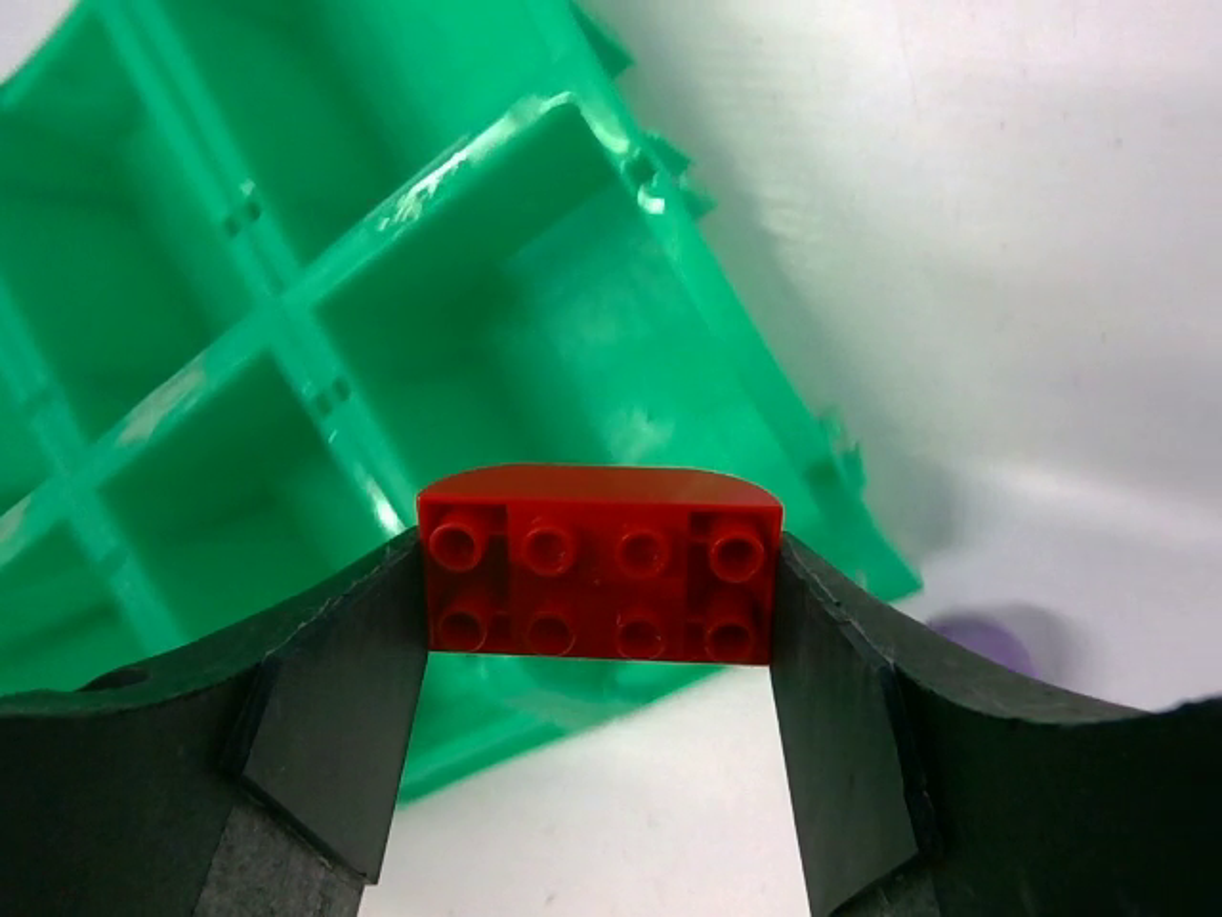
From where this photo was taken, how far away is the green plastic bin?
That's 23.1 centimeters.

